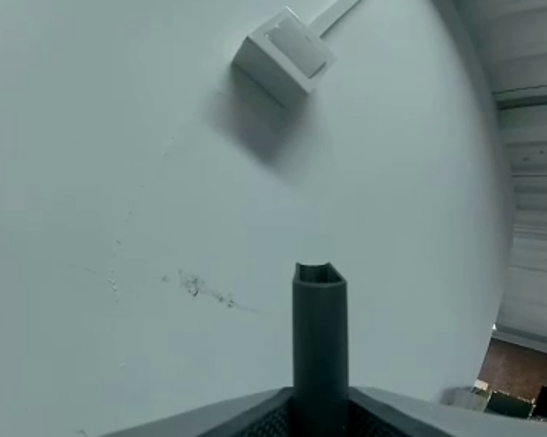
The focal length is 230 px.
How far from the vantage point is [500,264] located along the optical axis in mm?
1048

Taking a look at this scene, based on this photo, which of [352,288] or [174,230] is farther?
[352,288]

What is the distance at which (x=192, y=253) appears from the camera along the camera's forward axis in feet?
0.735

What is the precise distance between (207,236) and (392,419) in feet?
0.704

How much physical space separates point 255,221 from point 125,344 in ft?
0.589

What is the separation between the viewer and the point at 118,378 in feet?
0.568

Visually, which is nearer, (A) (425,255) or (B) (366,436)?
(B) (366,436)

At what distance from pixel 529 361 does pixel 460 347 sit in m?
6.080

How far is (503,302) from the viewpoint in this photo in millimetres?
2807

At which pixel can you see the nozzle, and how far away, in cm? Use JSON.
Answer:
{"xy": [317, 398], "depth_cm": 7.5}

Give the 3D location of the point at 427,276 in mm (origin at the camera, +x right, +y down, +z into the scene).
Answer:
(365, 124, 457)

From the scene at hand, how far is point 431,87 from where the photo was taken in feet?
1.617

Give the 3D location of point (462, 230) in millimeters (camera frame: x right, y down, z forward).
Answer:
(591, 7, 586)

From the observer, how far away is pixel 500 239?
100.9 centimetres

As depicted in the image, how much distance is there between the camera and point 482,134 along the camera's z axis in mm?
757

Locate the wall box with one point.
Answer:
(282, 60)

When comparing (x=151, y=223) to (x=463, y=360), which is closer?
(x=151, y=223)

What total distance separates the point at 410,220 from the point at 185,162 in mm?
406

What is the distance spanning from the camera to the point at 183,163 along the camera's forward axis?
22.6 centimetres
